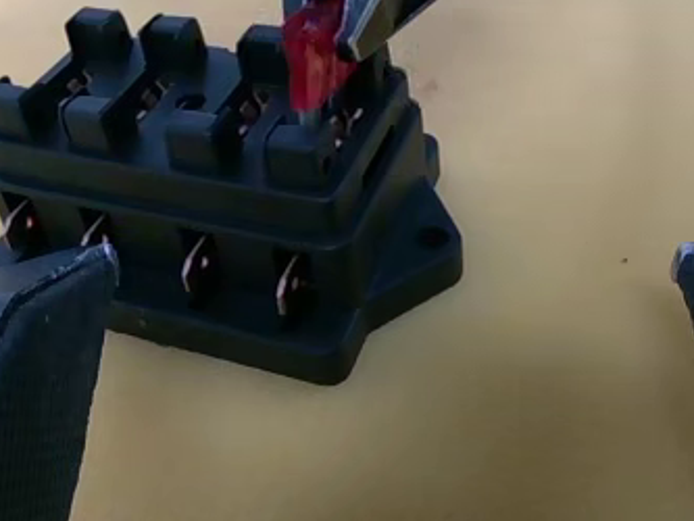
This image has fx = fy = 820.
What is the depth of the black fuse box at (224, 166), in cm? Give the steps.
Actual size ≈ 5.0 cm
Edges: (184, 348), (256, 27)
Size in the image = √((256 - 184)² + (348 - 27)²) = 329 px
Distance = focal length · actual size / size in the image = 820 · 5.0 / 329 = 12.5 cm
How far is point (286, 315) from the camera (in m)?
0.118
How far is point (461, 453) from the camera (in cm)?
10.8
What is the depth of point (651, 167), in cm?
14.6
